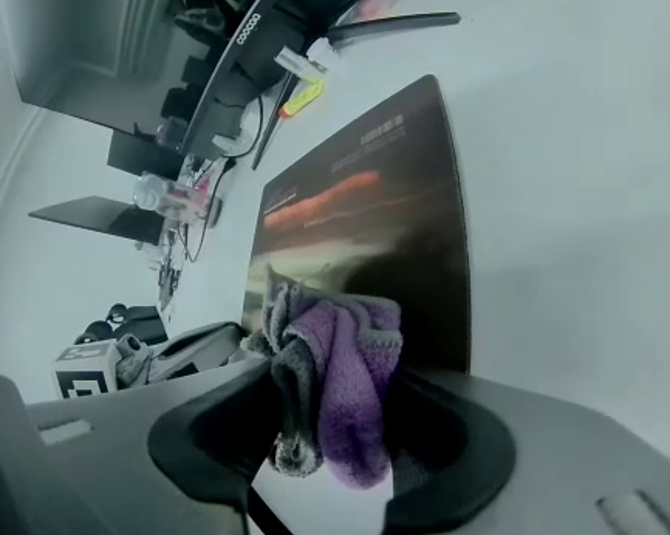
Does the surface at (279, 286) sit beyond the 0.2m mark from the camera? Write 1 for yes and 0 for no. 0
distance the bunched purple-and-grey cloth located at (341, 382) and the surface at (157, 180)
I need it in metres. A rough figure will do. About 0.51m.
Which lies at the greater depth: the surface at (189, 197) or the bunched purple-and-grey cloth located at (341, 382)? The surface at (189, 197) is further.
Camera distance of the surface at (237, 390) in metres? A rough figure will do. The depth is 0.07m.
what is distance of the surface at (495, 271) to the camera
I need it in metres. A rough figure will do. Roughly 0.09m.
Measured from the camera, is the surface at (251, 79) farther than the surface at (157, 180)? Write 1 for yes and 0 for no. 0
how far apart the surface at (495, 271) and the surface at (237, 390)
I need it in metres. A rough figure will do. About 0.11m apart.
